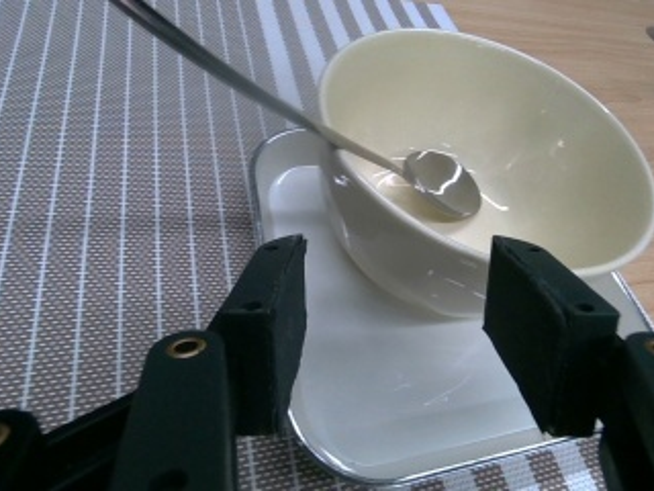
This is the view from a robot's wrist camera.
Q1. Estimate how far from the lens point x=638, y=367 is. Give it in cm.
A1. About 6.0 cm.

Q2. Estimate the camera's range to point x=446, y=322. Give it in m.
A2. About 0.179 m.

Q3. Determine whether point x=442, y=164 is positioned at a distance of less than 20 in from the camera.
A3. Yes.

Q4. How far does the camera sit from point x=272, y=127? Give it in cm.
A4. About 23.2 cm.

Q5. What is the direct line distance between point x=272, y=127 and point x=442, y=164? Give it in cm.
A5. About 9.1 cm.

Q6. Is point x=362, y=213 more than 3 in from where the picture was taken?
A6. Yes.

